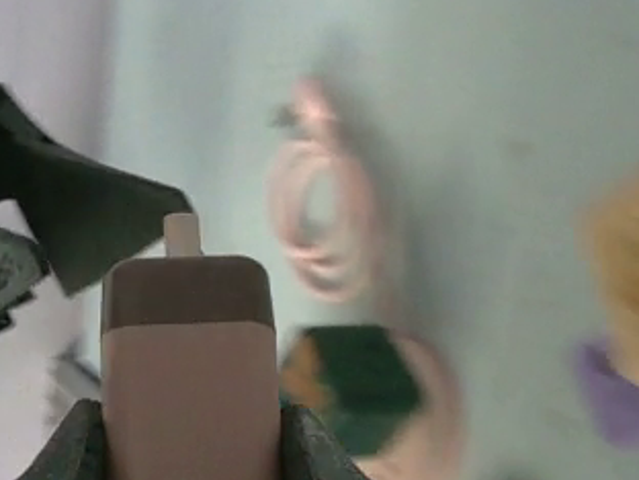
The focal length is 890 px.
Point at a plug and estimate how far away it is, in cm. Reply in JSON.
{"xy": [189, 413], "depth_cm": 12.6}
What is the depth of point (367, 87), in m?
0.537
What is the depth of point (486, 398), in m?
0.463
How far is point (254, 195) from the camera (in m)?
0.641
